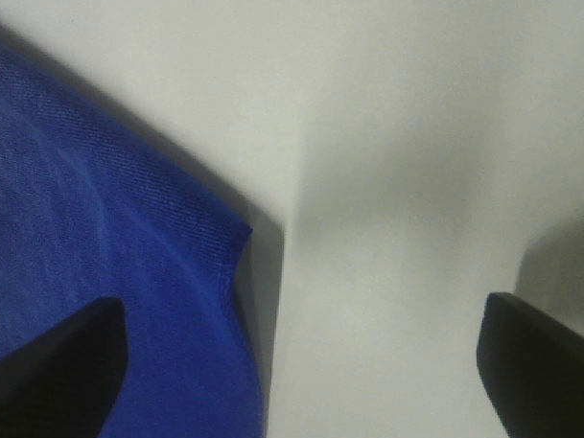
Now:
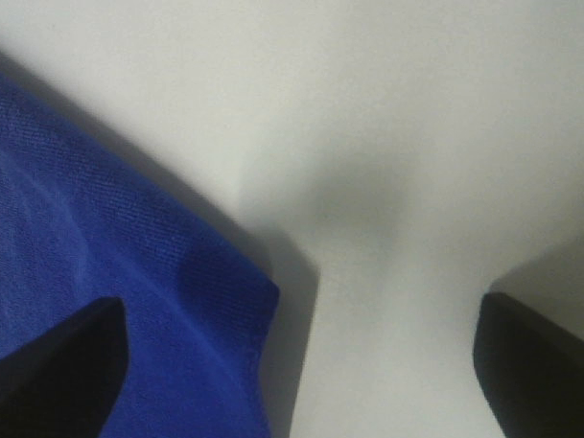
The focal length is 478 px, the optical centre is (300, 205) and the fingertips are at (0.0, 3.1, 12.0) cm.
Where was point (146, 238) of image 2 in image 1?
[142, 189]
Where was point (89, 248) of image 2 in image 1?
[104, 204]
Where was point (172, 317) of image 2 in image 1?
[170, 260]
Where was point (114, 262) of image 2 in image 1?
[124, 215]
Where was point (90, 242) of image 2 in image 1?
[104, 198]
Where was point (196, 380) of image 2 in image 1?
[193, 317]
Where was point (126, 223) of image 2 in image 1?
[127, 178]
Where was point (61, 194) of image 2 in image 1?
[79, 158]
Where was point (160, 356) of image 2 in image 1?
[165, 296]
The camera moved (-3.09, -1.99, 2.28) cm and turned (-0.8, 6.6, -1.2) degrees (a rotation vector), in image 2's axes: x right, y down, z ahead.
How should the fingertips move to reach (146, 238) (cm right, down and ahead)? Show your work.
Same point in image 1: (142, 189)
Lens distortion: small
Without the rotation = (142, 189) rotated by (0.8, -6.6, 1.2) degrees = (79, 177)
Parallax in x = 79 − 146 = -67 px
Pixels from centre = 79 − 300 = -221 px
Depth = (focal length × move right − pixels from centre × move ahead) ÷ parallax = (478 × (-3.09) − (-221) × 2.28) ÷ (-67) = (-1477.02 − (-503.88)) ÷ (-67) = -973.14 ÷ (-67) = 14.5 cm
Right of the camera = (x − centre x) × depth ÷ focal length = (146 − 300) × 14.5 ÷ 478 = -4.7 cm
Down from the camera = (y − centre y) × depth ÷ focal length = (238 − 205) × 14.5 ÷ 478 = 1.0 cm
Offset = (right, down, depth) − fingertips = (-4.7, 1.0, 14.5) − (0.0, 3.1, 12.0) = (-4.7, -2.1, 2.5) cm
Would the fingertips close on that exact spot? no
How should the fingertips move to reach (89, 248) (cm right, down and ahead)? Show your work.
Same point in image 1: (104, 204)
Lens distortion: small
Without the rotation = (104, 204) rotated by (0.8, -6.6, 1.2) degrees = (36, 192)
Parallax in y = 192 − 248 = -56 px
Pixels from centre = 192 − 205 = -13 px
Depth = (focal length × move down − pixels from centre × move ahead) ÷ parallax = (478 × (-1.99) − (-13) × 2.28) ÷ (-56) = (-951.22 − (-29.64)) ÷ (-56) = -921.58 ÷ (-56) = 16.5 cm
Right of the camera = (x − centre x) × depth ÷ focal length = (89 − 300) × 16.5 ÷ 478 = -7.3 cm
Down from the camera = (y − centre y) × depth ÷ focal length = (248 − 205) × 16.5 ÷ 478 = 1.5 cm
Offset = (right, down, depth) − fingertips = (-7.3, 1.5, 16.5) − (0.0, 3.1, 12.0) = (-7.3, -1.6, 4.5) cm
Would the fingertips close on that exact spot? no
